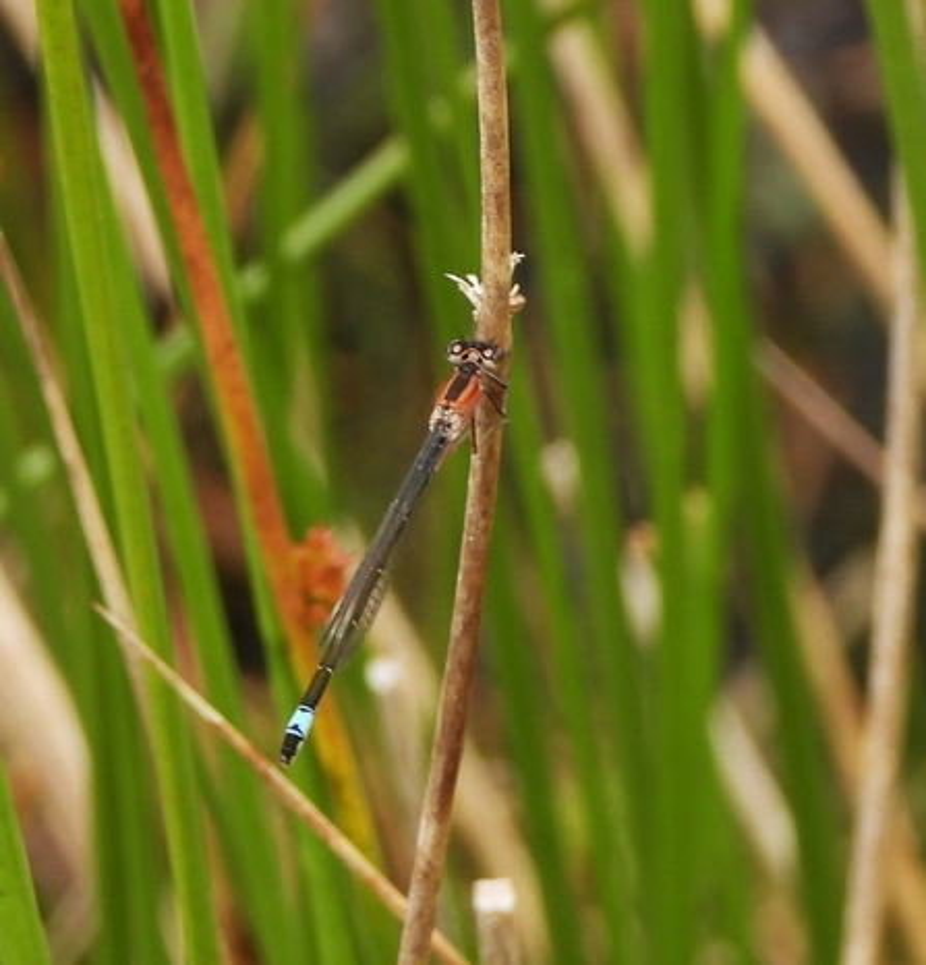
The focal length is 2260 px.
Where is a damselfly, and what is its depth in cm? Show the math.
Location: (392, 527)
Opposite edges: (280, 763), (487, 344)
Apparent span = sqrt((487 - 280)^2 + (763 - 344)^2) = 467 px
True span ≈ 3.0 cm
Depth = focal length * true span / apparent span = 2260 * 3.0 / 467 = 14.5 cm
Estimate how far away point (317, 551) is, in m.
0.14
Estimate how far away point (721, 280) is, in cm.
16.2
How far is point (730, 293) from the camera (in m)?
0.16
